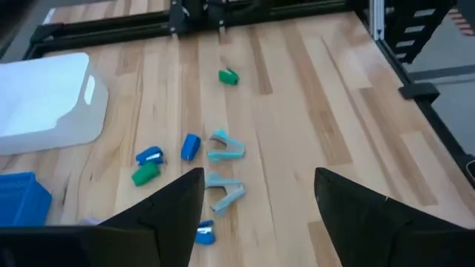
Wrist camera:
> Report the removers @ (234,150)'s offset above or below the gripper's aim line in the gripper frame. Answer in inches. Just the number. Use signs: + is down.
3.6
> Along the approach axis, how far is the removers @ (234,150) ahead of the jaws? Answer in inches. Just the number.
9.6
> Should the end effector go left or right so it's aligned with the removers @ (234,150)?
left
